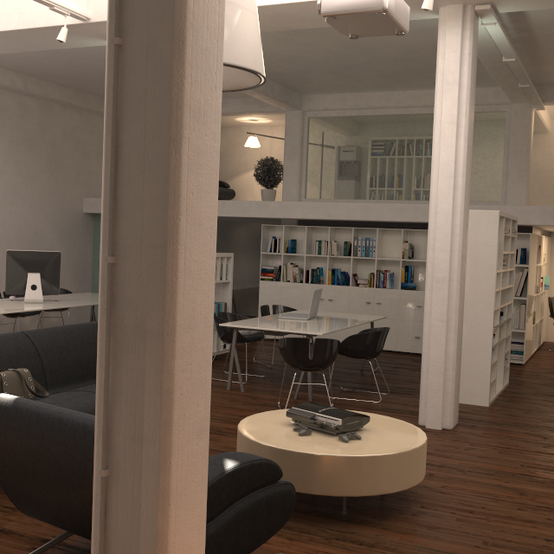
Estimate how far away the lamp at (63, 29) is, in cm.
989.7
